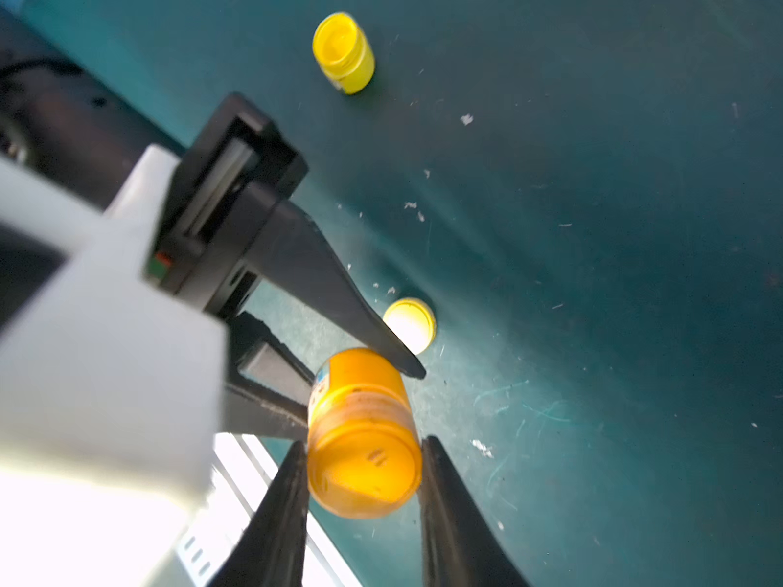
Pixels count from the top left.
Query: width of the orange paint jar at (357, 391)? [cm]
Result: approx. 2.9cm
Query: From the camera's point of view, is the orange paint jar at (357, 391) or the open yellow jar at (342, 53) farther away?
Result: the open yellow jar
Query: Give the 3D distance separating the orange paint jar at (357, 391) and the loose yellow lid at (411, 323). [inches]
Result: approx. 4.6in
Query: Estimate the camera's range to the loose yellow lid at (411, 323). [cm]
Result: approx. 20.8cm
